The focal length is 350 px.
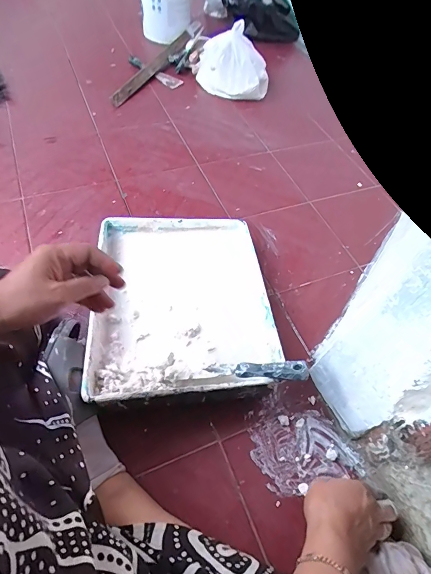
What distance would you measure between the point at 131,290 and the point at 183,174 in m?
0.355

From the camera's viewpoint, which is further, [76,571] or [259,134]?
[259,134]

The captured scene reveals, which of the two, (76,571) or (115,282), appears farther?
(115,282)

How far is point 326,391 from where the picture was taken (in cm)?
54.6

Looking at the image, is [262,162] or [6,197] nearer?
[6,197]

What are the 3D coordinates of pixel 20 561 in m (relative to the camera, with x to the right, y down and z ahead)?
(-0.106, 0.149, 0.191)

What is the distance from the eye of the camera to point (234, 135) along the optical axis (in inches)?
36.83

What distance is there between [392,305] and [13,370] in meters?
0.452

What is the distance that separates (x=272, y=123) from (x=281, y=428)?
81.9 centimetres

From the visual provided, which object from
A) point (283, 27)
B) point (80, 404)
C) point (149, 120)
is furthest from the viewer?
point (283, 27)

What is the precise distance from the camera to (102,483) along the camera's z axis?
0.419 meters

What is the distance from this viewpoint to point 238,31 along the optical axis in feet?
3.384

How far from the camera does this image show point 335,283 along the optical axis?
69.6 centimetres

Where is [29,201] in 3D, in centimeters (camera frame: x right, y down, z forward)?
(-39.1, -18.0, 73.9)

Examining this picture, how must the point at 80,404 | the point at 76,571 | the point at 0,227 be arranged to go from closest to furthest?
the point at 76,571 → the point at 80,404 → the point at 0,227

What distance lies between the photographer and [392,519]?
0.423m

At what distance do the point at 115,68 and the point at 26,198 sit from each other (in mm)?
669

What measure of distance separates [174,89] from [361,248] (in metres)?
0.748

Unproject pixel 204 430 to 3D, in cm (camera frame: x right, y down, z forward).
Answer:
(-1.7, 21.2, 51.9)

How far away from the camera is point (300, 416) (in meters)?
0.542

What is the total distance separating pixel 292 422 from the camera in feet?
1.755

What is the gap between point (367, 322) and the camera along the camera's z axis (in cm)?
42.0

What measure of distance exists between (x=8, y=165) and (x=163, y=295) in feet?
1.749
